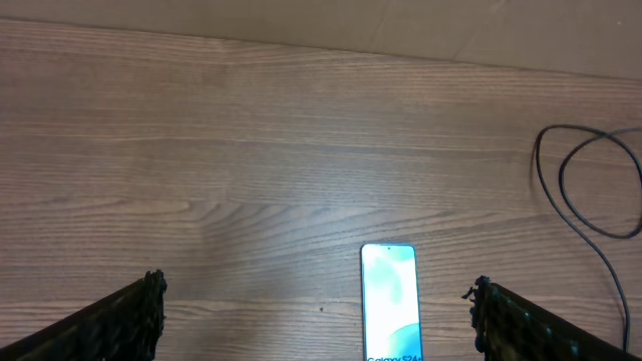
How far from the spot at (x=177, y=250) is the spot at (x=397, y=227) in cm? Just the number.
29.5
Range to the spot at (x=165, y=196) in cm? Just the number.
42.6
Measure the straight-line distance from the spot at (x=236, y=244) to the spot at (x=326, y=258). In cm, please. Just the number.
12.0
